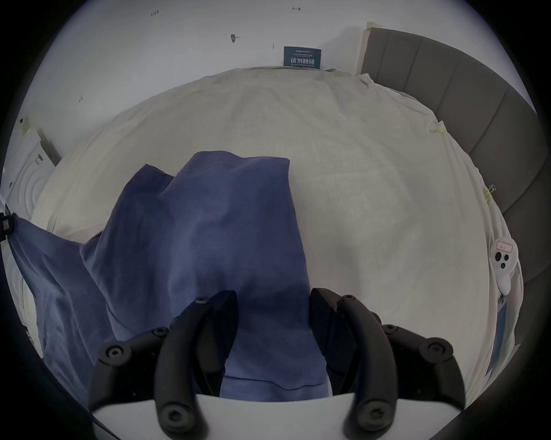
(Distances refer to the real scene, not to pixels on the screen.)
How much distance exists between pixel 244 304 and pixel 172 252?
0.077 meters

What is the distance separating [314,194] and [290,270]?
68 millimetres

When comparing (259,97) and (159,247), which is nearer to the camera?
(159,247)

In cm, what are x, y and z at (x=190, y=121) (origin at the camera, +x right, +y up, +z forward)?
(-14.1, 16.4, 21.5)

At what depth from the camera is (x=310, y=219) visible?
5.03 inches

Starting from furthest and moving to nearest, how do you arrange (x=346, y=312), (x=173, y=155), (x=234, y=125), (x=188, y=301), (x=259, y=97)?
1. (x=259, y=97)
2. (x=234, y=125)
3. (x=173, y=155)
4. (x=188, y=301)
5. (x=346, y=312)

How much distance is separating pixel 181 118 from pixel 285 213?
27.5 cm

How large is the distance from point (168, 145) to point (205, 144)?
71 mm

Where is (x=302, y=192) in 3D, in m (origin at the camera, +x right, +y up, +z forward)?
(0.023, 0.025, 0.139)

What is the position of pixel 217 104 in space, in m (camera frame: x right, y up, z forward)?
(-0.109, 0.215, 0.241)

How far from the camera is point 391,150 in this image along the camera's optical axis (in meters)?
0.167

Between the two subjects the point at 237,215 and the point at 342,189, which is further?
the point at 342,189

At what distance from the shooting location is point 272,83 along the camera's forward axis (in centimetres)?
30.1

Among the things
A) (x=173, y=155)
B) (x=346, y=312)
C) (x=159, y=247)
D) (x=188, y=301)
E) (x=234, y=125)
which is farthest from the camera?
(x=234, y=125)

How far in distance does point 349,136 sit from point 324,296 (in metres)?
0.188

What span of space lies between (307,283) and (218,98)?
0.361 m

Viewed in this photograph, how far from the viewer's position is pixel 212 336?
0.219 feet

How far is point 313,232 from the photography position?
123 mm

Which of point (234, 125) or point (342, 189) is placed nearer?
point (342, 189)

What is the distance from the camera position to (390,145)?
172mm

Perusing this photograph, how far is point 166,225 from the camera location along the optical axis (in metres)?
0.128

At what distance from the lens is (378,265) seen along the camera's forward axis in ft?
0.357

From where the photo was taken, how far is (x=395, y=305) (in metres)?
0.094
